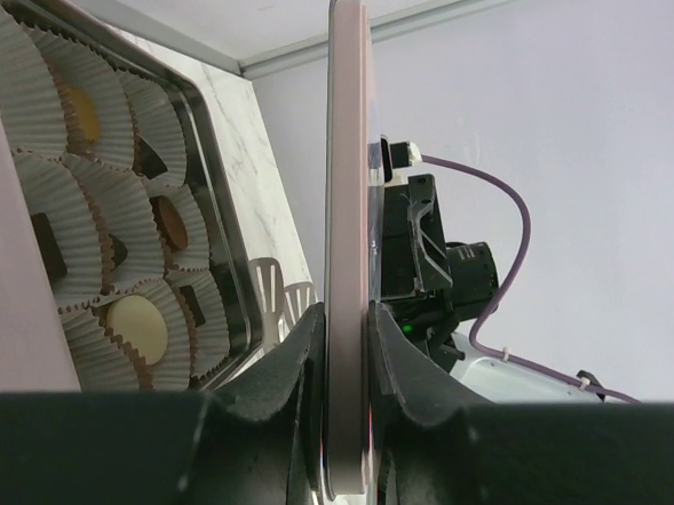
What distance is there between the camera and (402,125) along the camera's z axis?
0.730 m

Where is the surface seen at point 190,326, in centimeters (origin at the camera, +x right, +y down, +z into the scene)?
(-8.2, 4.2, 25.4)

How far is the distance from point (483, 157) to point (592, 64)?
0.688 feet

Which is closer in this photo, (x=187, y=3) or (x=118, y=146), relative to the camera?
(x=118, y=146)

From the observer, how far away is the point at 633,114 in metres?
0.682

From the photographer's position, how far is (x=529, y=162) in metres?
0.724

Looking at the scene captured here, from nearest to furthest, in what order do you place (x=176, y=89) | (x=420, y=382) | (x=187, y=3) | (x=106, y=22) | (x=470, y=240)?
(x=420, y=382) < (x=176, y=89) < (x=106, y=22) < (x=187, y=3) < (x=470, y=240)

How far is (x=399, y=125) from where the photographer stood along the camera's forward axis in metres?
0.730

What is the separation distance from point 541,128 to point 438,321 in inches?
17.61

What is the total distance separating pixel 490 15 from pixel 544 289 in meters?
0.456

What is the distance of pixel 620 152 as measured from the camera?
2.285ft

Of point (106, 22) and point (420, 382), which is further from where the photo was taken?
point (106, 22)

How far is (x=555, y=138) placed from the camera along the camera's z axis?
70.8cm

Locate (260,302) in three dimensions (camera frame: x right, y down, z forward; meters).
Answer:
(-0.054, 0.035, 0.319)

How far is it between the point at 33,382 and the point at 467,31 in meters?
0.729

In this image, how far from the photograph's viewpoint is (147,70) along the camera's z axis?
0.862 feet

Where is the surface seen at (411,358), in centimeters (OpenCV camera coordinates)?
(1.6, 2.3, 9.7)

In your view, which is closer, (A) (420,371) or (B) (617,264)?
(A) (420,371)

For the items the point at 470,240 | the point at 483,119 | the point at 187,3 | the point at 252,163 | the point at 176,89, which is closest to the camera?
the point at 176,89

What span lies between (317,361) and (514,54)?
729mm

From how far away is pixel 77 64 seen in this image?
221 mm

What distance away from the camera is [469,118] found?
0.718m

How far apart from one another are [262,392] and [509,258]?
2.472 ft
